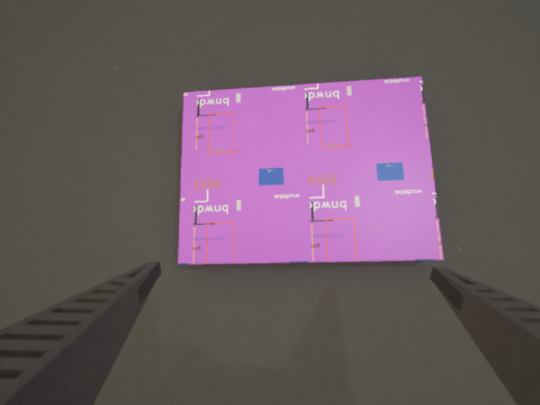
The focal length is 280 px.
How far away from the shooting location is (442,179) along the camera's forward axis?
7.52 inches

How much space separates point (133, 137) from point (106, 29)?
10.1 cm

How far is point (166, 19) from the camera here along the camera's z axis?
0.23m

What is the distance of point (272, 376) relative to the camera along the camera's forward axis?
0.18 m

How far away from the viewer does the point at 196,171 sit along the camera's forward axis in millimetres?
182

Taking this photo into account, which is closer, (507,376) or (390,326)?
(507,376)

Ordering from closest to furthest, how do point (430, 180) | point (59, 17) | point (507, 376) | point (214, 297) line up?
1. point (507, 376)
2. point (430, 180)
3. point (214, 297)
4. point (59, 17)

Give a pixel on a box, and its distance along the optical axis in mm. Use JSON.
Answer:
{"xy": [308, 175], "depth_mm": 175}

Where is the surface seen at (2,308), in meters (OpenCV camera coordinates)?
(-0.192, 0.076, 0.202)

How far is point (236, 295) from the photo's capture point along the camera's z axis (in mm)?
190

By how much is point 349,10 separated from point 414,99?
0.320ft

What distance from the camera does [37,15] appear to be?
0.794 feet

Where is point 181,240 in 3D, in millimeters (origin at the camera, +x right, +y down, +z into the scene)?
(-55, 24, 175)

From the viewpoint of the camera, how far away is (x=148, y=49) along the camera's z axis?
0.23 meters

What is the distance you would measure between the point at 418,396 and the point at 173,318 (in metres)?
0.16

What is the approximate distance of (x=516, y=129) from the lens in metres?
0.19

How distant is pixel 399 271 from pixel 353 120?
4.01 inches

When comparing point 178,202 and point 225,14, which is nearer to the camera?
point 178,202
